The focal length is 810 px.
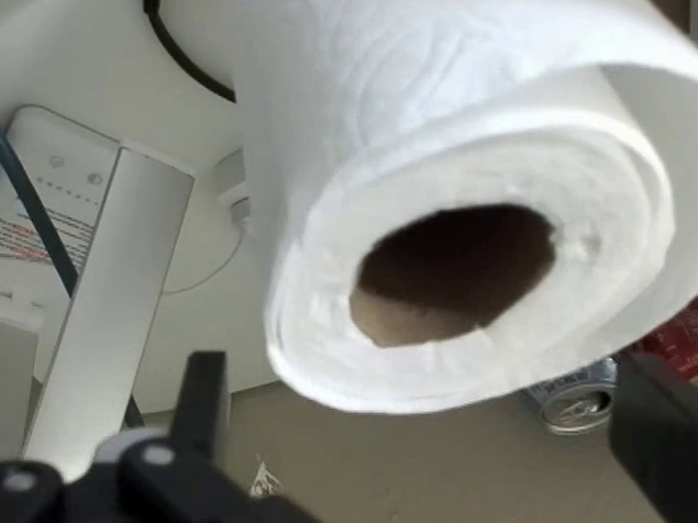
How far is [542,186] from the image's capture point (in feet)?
0.488

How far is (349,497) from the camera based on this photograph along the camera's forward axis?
0.570m

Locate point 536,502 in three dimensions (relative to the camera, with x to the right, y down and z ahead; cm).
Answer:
(12.1, 15.7, 53.2)

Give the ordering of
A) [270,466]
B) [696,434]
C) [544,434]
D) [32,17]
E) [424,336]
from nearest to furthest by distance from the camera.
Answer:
[696,434]
[424,336]
[32,17]
[544,434]
[270,466]

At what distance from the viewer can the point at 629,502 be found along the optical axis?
51.6cm

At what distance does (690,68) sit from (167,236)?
0.239 metres

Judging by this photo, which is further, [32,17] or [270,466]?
[270,466]

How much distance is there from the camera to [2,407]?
18.39 inches

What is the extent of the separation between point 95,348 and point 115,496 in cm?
20.8

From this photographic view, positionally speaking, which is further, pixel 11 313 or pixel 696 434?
pixel 11 313

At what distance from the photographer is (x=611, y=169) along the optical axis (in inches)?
5.77

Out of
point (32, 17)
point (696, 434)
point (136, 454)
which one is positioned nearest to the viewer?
point (136, 454)

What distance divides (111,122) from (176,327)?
0.172m

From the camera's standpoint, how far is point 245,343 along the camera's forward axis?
595 millimetres

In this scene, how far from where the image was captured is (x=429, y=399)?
0.201m

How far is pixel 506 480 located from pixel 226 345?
0.219 m

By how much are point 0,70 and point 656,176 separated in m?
0.379

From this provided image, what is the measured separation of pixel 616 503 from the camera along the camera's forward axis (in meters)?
0.517

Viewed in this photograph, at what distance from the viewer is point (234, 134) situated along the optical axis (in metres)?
0.476

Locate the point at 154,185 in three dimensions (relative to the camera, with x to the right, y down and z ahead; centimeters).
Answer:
(-8.1, -3.2, 33.1)

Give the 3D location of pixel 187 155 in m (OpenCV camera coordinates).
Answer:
(-0.098, -0.064, 0.484)

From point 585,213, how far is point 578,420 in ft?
1.279
